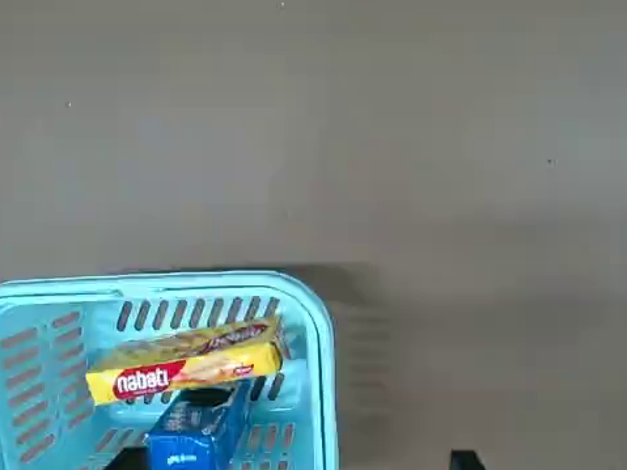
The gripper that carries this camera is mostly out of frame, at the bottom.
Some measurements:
- the blue packet sideways distance from gripper (millimetres; use signs: + is right): -117
- range to the blue basket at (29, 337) from gripper tips (millimetres): 446
- the yellow snack lateral side relative to the gripper: left
- forward distance from fingertips along the gripper's pointing direction to the yellow snack (millimetres): 350
